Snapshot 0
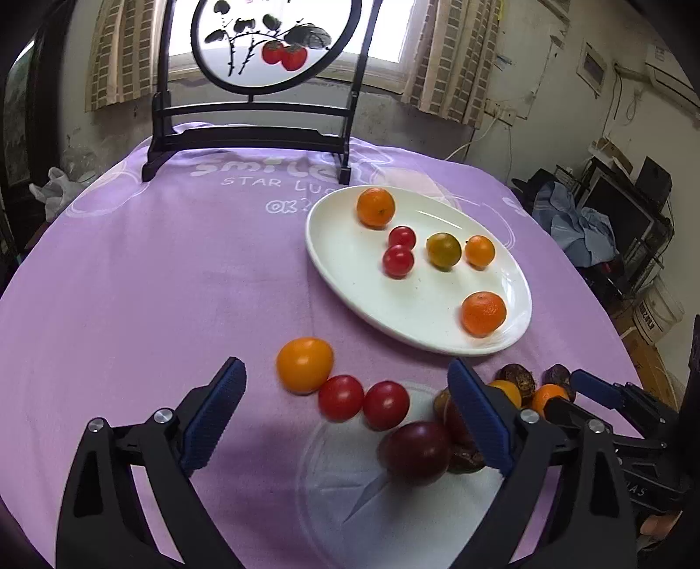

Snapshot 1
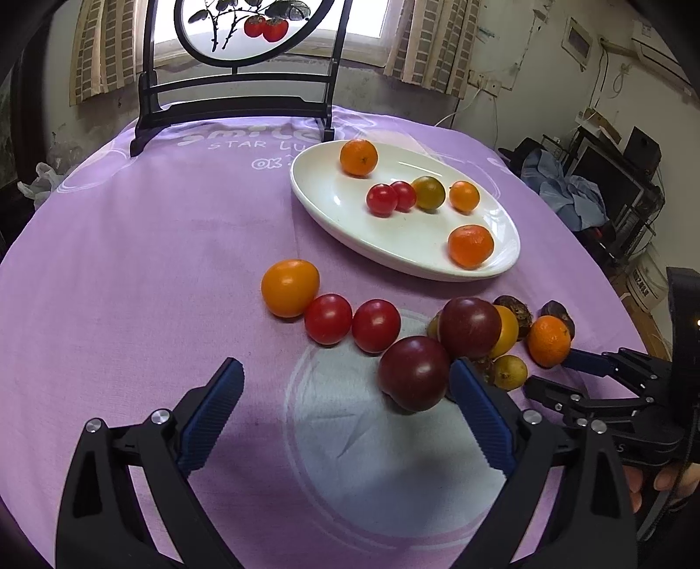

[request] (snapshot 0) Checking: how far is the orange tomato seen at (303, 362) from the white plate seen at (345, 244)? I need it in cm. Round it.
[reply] about 16 cm
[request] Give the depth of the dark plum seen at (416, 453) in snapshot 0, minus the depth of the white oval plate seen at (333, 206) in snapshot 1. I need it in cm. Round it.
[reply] -13 cm
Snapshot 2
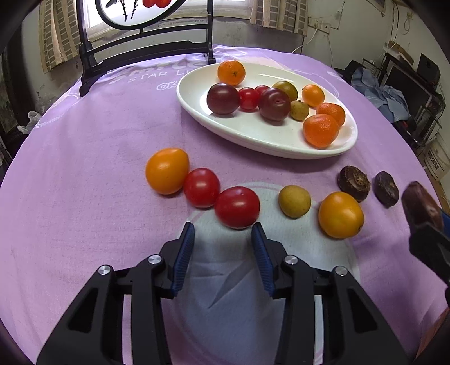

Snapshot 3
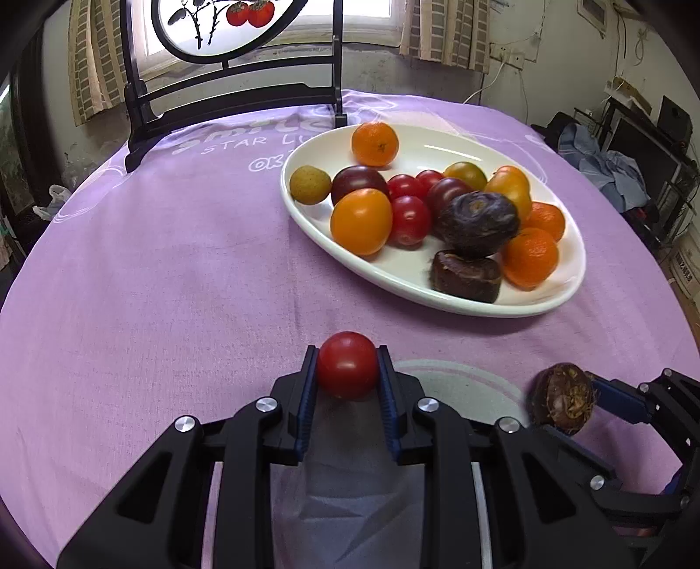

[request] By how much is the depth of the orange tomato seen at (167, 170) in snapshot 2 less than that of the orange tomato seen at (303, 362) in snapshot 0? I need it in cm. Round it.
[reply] 3 cm
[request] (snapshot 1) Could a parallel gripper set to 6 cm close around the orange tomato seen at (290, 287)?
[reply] yes
